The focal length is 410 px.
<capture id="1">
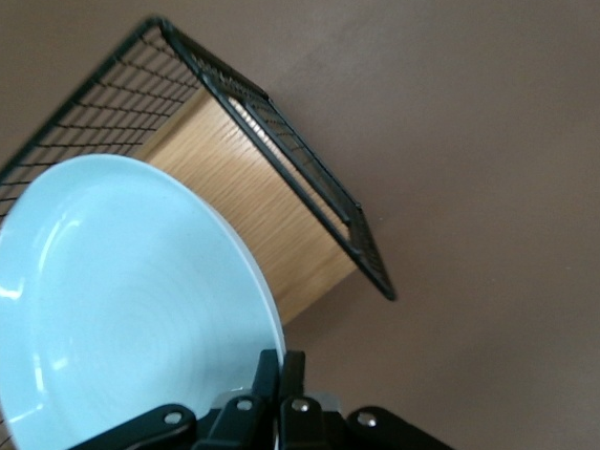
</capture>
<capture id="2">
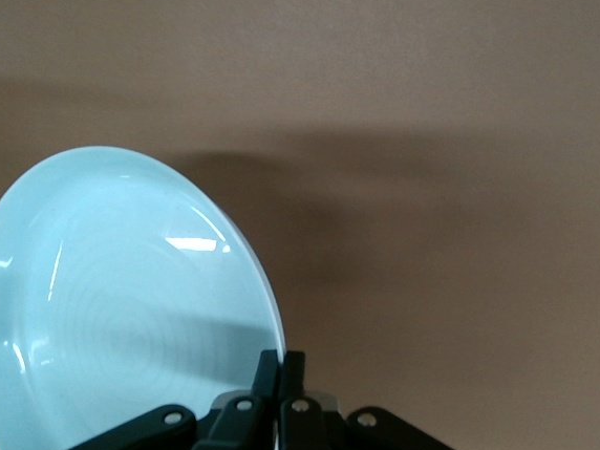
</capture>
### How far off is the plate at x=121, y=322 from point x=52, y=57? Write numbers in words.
twenty centimetres

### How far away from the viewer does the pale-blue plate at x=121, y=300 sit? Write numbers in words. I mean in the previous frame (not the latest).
nineteen centimetres

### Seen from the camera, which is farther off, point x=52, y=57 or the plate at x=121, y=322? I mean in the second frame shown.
point x=52, y=57

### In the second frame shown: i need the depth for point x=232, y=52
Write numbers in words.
twenty-seven centimetres

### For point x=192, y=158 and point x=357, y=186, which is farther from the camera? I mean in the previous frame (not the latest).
point x=357, y=186

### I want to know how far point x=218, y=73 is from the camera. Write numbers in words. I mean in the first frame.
twenty-two centimetres

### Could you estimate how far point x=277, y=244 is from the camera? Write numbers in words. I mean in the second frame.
thirty-one centimetres

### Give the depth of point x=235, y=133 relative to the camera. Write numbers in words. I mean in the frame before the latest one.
twenty-six centimetres

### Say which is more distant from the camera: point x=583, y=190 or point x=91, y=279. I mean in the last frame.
point x=583, y=190

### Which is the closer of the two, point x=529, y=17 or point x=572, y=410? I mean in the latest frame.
point x=529, y=17

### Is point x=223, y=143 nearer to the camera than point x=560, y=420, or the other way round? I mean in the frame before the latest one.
point x=223, y=143

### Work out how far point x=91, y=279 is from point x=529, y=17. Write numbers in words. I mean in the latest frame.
twenty-nine centimetres

